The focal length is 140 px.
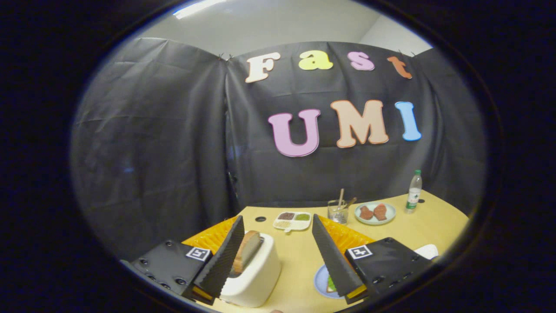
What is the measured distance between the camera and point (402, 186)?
2.477ft

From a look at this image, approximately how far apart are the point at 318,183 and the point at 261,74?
1.026m

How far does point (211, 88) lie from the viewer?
2.612 ft

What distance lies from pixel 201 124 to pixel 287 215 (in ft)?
2.587

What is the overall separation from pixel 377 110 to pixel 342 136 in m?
0.360

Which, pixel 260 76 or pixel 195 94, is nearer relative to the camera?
pixel 195 94

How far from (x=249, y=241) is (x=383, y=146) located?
38.44 inches

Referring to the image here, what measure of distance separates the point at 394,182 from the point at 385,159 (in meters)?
0.213

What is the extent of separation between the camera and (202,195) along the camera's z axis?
2.367 ft

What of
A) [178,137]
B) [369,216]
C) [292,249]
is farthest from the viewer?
[178,137]

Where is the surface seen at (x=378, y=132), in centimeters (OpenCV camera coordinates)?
(64.6, -22.9, 78.1)

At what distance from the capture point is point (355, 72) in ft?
2.501

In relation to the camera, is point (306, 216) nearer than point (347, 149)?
Yes

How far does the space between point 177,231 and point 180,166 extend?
402 mm

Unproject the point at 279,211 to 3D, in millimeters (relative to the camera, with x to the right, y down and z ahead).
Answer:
(-17, 325, 782)

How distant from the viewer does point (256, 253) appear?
21.1 cm

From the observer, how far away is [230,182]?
96.0 centimetres

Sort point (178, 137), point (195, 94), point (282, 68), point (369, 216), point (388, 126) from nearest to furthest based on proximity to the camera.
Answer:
point (369, 216), point (178, 137), point (195, 94), point (388, 126), point (282, 68)

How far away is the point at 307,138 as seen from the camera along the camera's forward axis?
0.898m

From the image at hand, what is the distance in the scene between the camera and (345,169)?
0.862 meters

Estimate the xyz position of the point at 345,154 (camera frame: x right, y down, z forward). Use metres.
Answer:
(0.406, -0.059, 0.852)

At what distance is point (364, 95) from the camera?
0.773 m

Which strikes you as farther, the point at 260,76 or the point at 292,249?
the point at 260,76
